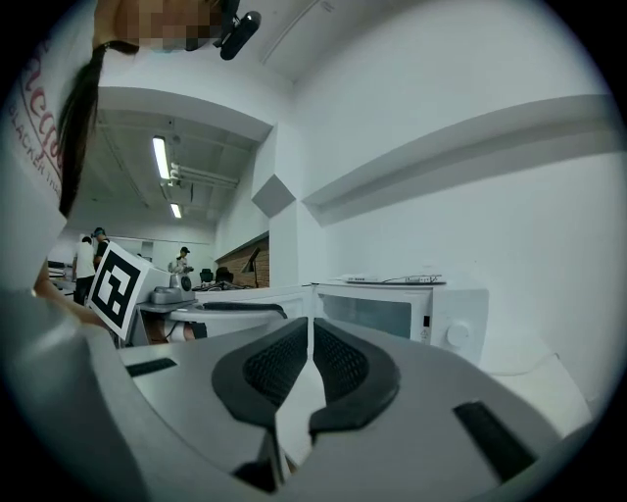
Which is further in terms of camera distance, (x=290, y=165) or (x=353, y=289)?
(x=290, y=165)

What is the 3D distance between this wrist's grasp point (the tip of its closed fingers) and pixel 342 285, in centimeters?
30.0

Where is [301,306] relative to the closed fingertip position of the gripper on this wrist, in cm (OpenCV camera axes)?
(-3.0, 12.7, 32.6)

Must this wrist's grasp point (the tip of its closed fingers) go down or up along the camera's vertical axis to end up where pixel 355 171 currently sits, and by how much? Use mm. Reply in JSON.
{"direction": "up", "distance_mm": 397}

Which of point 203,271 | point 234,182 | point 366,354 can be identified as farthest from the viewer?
point 203,271

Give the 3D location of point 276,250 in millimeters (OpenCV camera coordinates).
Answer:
(-265, 22, 1051)

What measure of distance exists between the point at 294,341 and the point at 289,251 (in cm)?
83.5

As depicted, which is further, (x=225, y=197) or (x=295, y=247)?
(x=225, y=197)

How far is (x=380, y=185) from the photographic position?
0.668 metres

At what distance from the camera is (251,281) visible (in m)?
2.131

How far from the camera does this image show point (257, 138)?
1092 mm

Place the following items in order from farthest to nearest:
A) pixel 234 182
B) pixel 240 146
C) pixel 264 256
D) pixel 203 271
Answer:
pixel 203 271 → pixel 234 182 → pixel 240 146 → pixel 264 256

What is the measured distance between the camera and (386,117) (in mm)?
475

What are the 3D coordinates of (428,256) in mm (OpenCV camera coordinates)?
(458, 35, 502)

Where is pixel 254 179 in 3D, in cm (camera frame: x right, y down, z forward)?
(-48.8, -55.8, 111.4)

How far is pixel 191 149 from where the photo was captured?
6.778 ft

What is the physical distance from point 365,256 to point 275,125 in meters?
1.153

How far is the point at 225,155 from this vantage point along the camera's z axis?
2.374m

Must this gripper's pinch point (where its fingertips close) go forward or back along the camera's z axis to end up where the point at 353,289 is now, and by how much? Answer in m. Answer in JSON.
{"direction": "forward", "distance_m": 0.258}

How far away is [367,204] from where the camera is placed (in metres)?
0.723

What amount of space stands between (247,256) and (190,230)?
4.318 metres

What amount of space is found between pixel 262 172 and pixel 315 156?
428 millimetres

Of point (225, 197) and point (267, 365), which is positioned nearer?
point (267, 365)

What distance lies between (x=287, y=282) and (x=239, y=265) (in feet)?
7.565

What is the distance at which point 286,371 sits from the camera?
7.8 centimetres

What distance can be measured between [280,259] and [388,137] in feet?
2.949

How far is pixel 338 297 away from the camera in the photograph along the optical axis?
0.549 m
